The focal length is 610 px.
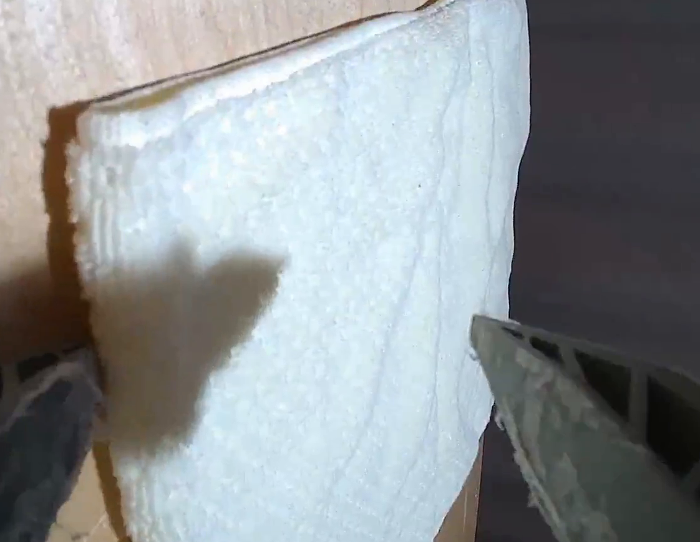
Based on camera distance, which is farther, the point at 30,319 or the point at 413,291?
the point at 413,291

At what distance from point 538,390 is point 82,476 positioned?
87mm

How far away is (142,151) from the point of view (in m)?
0.10

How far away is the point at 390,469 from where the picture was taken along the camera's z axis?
259 mm

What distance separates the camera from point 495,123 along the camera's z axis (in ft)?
1.04

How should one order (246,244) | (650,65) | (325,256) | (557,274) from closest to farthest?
(246,244) < (325,256) < (650,65) < (557,274)

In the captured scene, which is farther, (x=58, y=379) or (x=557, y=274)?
(x=557, y=274)

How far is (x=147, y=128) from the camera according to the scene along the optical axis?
97 mm

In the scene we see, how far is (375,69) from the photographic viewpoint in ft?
0.59

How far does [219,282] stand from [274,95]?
0.04 m

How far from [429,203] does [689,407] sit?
16.8 centimetres

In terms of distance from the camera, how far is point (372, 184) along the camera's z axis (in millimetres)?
189

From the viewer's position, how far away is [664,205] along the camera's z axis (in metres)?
0.90

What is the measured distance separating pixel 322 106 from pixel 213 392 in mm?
74

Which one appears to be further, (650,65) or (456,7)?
(650,65)

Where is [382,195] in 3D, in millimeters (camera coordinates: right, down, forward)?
(12, -23, 198)

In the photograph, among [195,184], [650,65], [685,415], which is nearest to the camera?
[685,415]

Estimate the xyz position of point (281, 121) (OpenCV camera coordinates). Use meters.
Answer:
(-0.015, -0.033, 0.136)

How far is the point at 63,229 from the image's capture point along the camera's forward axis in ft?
0.33

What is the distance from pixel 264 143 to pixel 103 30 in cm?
4.4

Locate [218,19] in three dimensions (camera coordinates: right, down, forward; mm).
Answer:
(-28, -55, 125)

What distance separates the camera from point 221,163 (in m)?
0.12

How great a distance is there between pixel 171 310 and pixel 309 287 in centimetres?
5.4
